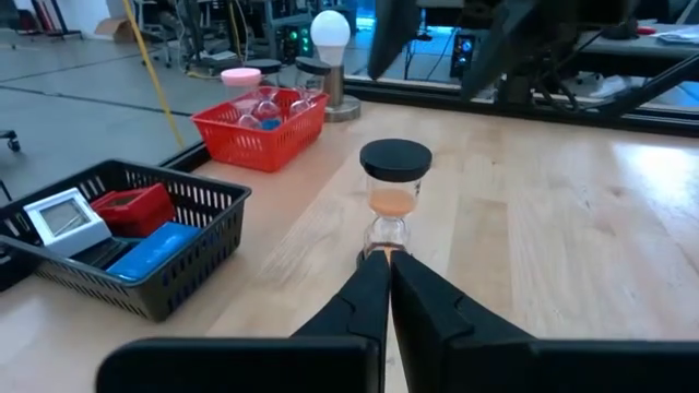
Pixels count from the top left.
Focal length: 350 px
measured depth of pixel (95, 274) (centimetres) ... 20.1
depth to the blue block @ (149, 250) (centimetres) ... 24.2
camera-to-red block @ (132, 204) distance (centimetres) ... 26.7
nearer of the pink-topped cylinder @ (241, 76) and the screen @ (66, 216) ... screen
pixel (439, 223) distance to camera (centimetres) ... 32.9
